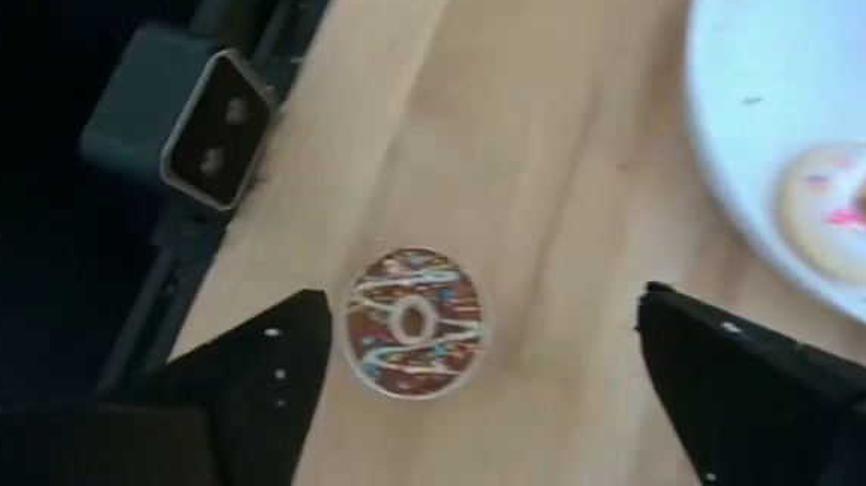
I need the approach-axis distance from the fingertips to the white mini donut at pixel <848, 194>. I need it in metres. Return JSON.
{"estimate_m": 0.061}
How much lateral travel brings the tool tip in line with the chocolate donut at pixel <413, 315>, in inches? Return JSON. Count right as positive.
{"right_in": -0.7}
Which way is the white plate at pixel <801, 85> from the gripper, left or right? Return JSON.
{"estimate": "right"}
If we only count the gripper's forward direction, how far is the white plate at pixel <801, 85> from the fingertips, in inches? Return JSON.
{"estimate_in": 3.8}
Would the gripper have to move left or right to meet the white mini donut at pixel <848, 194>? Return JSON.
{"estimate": "right"}
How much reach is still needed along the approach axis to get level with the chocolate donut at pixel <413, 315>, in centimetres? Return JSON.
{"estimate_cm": 4.0}
